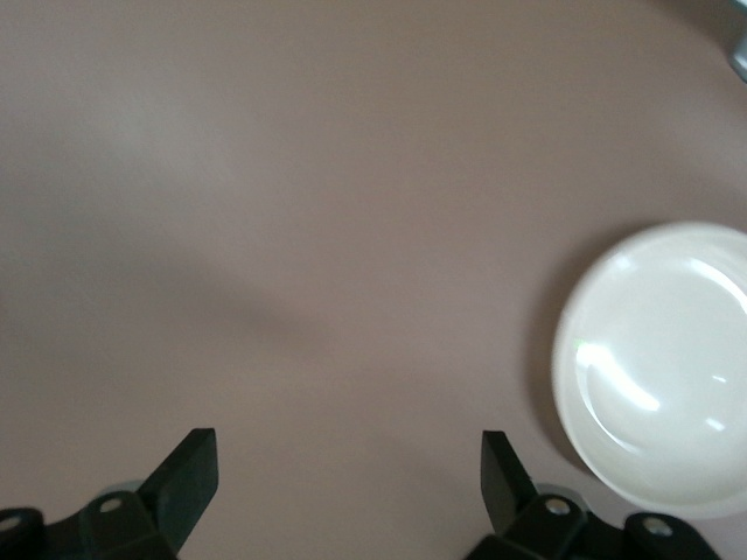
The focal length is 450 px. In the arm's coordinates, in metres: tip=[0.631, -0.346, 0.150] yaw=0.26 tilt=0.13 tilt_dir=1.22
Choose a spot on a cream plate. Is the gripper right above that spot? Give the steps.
Cream plate: pixel (649, 356)
Going straight down, the gripper lands at: (347, 377)
Offset right in the image ≈ 0.211 m
Offset up in the image ≈ 0.010 m
Image right, in the arm's axes = (cos(yaw), sin(yaw)) = (cos(0.26), sin(0.26)) = (0.966, 0.257)
Image up, in the arm's axes = (-sin(yaw), cos(yaw)) = (-0.257, 0.966)
Move = offset right · image right + offset up · image up = 0.211 · (0.966, 0.257) + 0.010 · (-0.257, 0.966) = (0.201, 0.064) m
Target = tip + move = (0.631, -0.346) + (0.201, 0.064) = (0.832, -0.282) m
Length of the move = √(0.201² + 0.064²) = 0.211 m
Lined up (within 0.02 m)? 0.211 ≥ 0.02, so no
